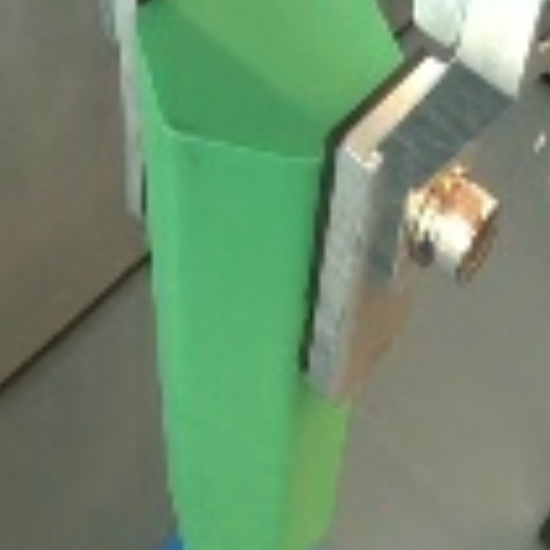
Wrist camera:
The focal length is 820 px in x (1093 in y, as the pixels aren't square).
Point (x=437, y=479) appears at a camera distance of 45 cm.
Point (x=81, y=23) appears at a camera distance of 47 cm.
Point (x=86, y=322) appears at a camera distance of 48 cm.
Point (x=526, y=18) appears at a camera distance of 10 cm.
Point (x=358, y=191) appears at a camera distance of 11 cm.
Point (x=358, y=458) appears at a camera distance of 45 cm.
